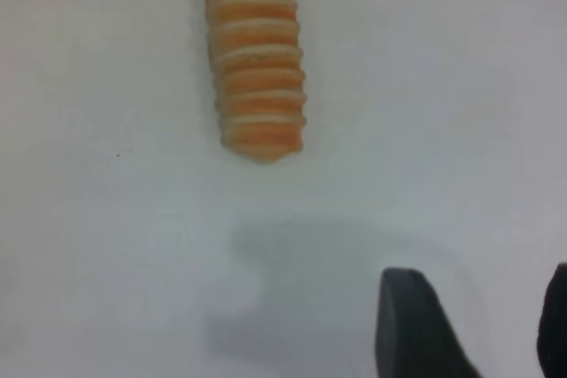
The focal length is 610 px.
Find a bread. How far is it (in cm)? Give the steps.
Location: (250, 8)
Edge pixels: (211, 60), (301, 50)
Apparent span = √((301 − 211)² + (60 − 50)²) = 91 px
Physical span ≈ 6.0 cm
Depth = focal length × physical span ÷ apparent span = 610 × 6.0 ÷ 91 = 40.2 cm
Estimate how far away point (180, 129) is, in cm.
42.8
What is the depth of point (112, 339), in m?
0.406
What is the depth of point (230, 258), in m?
0.419
